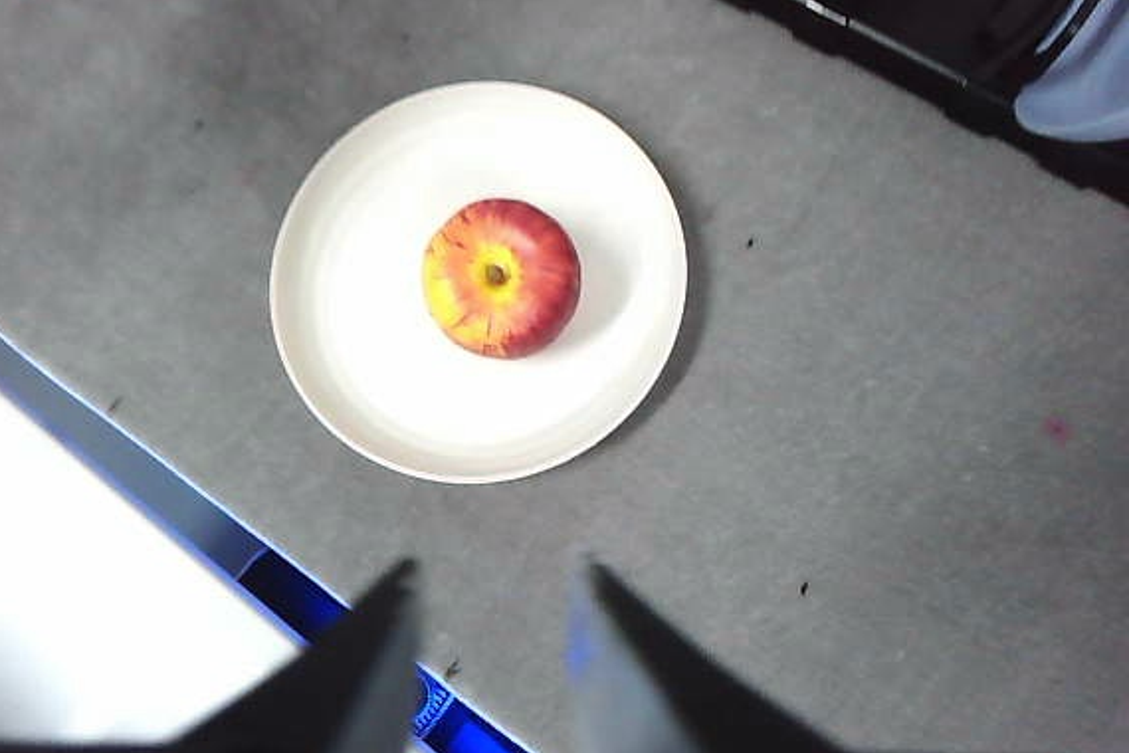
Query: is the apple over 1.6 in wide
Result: Yes.
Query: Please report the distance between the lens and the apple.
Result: 15.1 in.
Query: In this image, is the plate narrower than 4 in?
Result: No.
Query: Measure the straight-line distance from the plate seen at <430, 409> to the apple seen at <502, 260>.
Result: 3.4 in.
